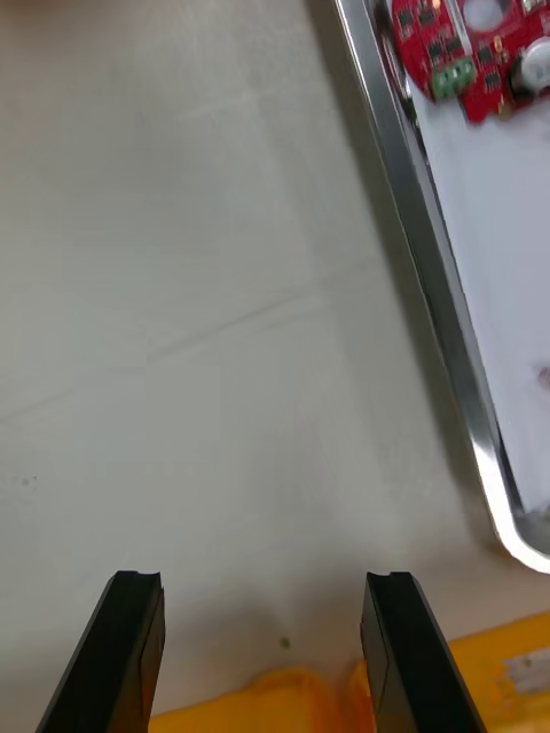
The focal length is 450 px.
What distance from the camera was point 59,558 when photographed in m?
0.268

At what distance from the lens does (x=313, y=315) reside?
8.97 inches

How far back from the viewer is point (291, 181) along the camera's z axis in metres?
0.216

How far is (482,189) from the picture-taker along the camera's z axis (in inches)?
8.35

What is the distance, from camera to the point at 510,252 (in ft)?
0.713

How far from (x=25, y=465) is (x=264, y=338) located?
0.155 m

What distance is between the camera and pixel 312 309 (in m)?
0.227

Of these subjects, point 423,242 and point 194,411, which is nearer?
point 423,242

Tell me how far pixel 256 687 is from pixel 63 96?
346 millimetres

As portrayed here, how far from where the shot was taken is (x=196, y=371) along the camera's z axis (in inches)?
9.36

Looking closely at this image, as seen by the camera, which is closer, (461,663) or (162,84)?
(162,84)

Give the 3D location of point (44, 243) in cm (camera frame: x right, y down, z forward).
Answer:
(-11.2, -6.2, 22.8)

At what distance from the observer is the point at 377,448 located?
0.791 feet

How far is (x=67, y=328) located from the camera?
0.777 ft

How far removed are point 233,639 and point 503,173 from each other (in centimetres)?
29.7

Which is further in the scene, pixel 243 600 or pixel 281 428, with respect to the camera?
pixel 243 600

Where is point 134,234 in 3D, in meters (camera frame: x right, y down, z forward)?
(-0.065, -0.066, 0.224)

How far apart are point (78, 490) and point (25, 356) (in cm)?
8.1

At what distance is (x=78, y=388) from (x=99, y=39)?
16.9 centimetres

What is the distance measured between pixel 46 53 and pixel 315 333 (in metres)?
0.182

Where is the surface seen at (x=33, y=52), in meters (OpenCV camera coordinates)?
(-0.108, -0.146, 0.208)

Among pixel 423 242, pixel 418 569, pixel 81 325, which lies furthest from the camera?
pixel 418 569

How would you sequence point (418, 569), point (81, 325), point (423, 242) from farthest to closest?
point (418, 569) → point (81, 325) → point (423, 242)
